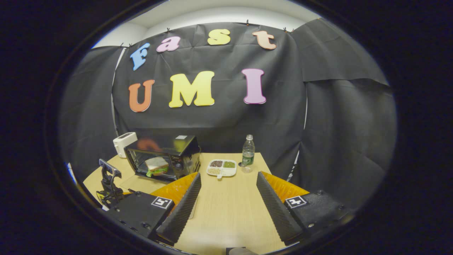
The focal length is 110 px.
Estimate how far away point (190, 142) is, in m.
0.51
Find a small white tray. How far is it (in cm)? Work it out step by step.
Location: (225, 171)
Opposite edges: (206, 168), (236, 170)
Apparent size = √((236 - 206)² + (170 - 168)²) = 30 px
Real size ≈ 15.9 cm
Distance from the camera = focal length · real size / apparent size = 110 · 15.9 / 30 = 58.3 cm
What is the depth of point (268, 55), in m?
0.64
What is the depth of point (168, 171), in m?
0.48
